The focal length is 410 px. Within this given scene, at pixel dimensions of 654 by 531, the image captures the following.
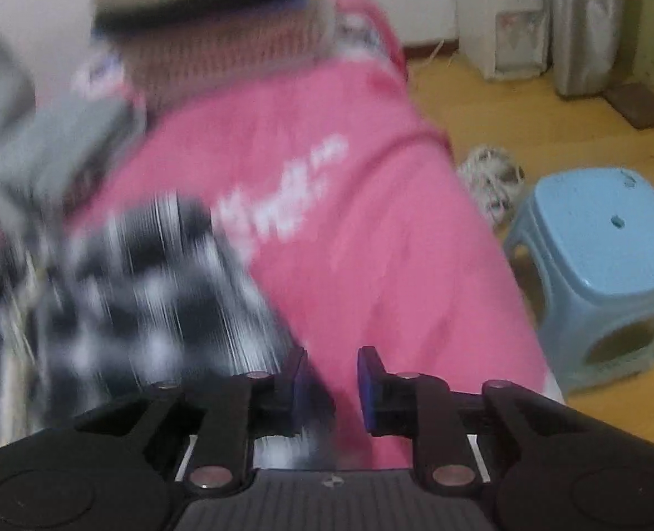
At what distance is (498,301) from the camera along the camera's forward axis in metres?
0.22

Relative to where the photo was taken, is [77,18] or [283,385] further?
[77,18]

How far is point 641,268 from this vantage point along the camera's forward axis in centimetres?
44.2

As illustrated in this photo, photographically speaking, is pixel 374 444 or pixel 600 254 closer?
pixel 374 444

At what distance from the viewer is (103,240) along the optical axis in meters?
0.27

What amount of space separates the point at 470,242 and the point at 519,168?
736mm

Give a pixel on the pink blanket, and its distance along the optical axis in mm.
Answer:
[365,238], 244 mm

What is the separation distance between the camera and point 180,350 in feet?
0.68

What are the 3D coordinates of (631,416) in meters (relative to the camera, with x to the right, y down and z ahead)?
(0.541, 0.274, 0.554)

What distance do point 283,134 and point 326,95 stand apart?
6.9 cm

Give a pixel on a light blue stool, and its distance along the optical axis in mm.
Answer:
(610, 266), 455 mm

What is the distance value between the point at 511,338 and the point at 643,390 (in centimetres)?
64.2

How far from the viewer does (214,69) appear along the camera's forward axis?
16.22 inches

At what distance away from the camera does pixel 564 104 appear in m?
1.13

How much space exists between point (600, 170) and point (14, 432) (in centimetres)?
78.7

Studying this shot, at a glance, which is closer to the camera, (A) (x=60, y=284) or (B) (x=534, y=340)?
(B) (x=534, y=340)

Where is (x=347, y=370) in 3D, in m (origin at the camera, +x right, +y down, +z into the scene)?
(0.010, 0.051, 0.194)

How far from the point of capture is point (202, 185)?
1.012ft

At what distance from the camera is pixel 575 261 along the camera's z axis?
472 millimetres
